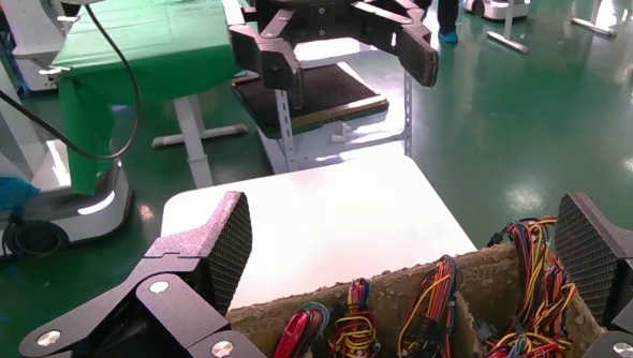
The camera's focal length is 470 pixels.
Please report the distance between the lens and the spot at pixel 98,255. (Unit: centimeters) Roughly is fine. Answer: 201
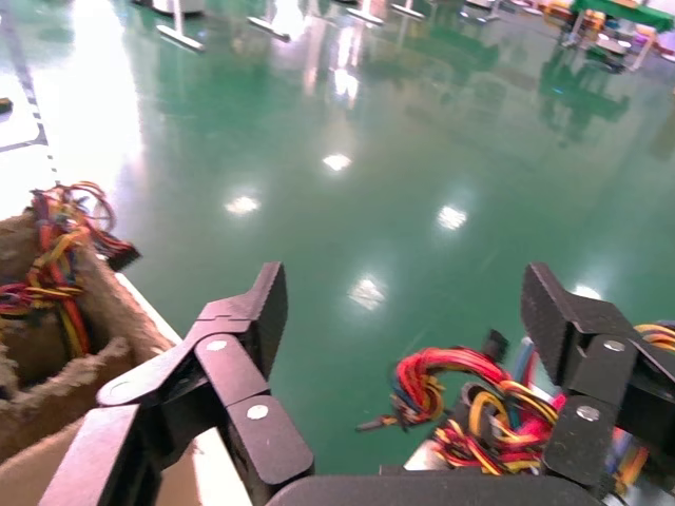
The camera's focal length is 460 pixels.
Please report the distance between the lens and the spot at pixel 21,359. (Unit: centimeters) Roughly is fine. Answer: 43
